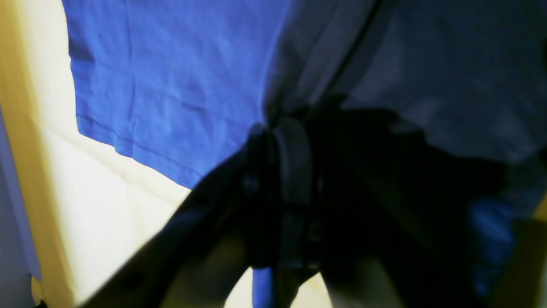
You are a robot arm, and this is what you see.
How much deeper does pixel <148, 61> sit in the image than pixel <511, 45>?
5 inches more distance.
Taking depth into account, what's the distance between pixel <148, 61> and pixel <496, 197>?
Approximately 8 inches.
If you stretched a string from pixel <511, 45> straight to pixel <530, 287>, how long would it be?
Somewhere around 4 inches.
